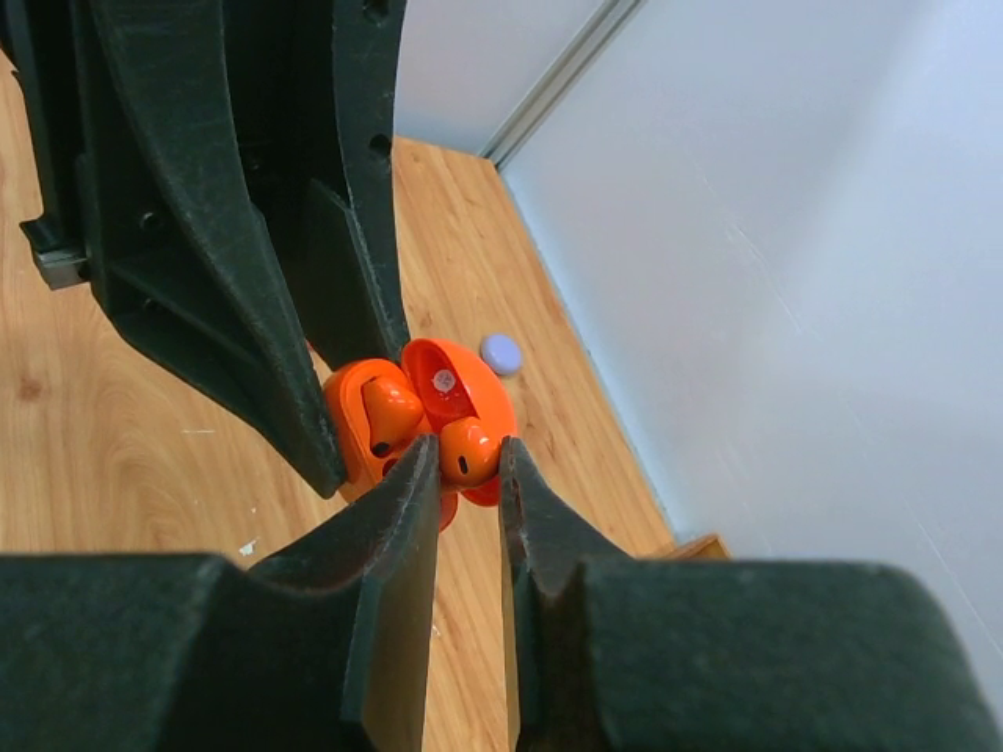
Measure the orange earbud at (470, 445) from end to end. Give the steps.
Actual span ~ 1.6 cm
Endpoints: (470, 417), (470, 488)
Span in the image = 488 - 417 = 71 px
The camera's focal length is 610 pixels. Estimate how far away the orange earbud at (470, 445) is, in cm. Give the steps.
Depth = focal length * actual span / span in the image = 610 * 1.6 / 71 = 13.7 cm
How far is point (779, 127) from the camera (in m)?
0.65
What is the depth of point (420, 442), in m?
0.14
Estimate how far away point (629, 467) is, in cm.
74.1
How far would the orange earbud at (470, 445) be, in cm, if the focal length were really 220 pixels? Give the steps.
Depth = focal length * actual span / span in the image = 220 * 1.6 / 71 = 5.0 cm
